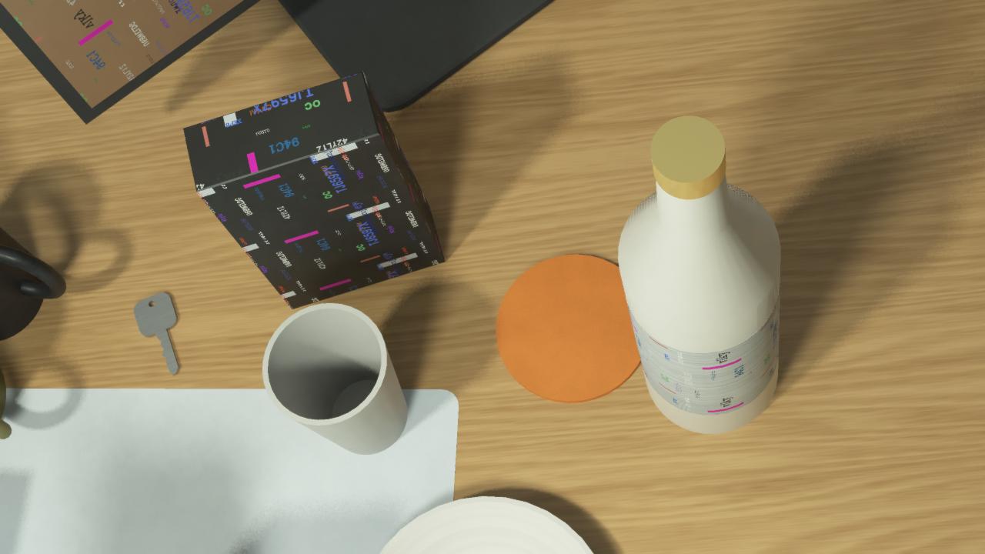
Does the gap between the lens and the bottle @ (702, 285) exceed 0.38 m? yes
How much distance separates the camera from the cup @ (336, 378)? roughly 0.944 m
i need the depth for the box @ (315, 191) roughly 0.853 m
How much distance separates the camera from the surface at (272, 521)? roughly 0.941 m
Determine whether the surface at (301, 205) is positioned farther from the camera than the surface at (502, 171). no
